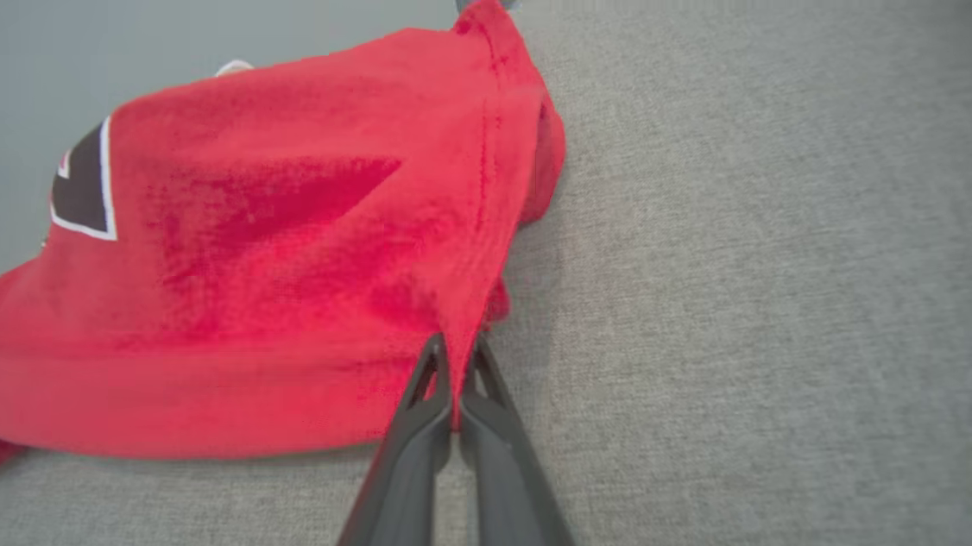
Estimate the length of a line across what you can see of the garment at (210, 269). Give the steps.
Physical span ≈ 12.0 cm
Endpoints: (161, 92), (262, 455)
Span in the image = sqrt((262 - 161)^2 + (455 - 92)^2) = 377 px
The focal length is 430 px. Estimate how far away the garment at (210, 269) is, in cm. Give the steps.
Distance = focal length * physical span / span in the image = 430 * 12.0 / 377 = 13.7 cm
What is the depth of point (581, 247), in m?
0.151
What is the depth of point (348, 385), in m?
0.135
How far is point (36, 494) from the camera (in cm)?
17.4
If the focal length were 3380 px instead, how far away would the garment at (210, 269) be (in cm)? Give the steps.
Distance = focal length * physical span / span in the image = 3380 * 12.0 / 377 = 107.6 cm
